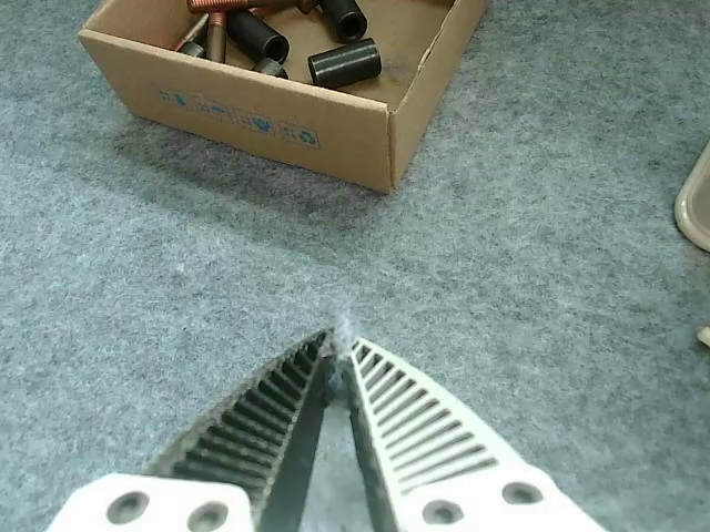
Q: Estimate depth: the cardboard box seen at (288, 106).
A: The cardboard box seen at (288, 106) lies at roughly 207 millimeters from the camera.
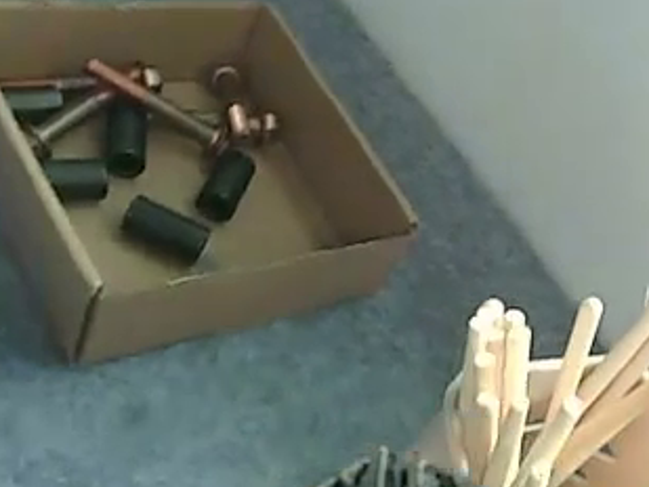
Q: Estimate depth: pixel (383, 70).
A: Pixel (383, 70) lies at roughly 583 millimeters from the camera.
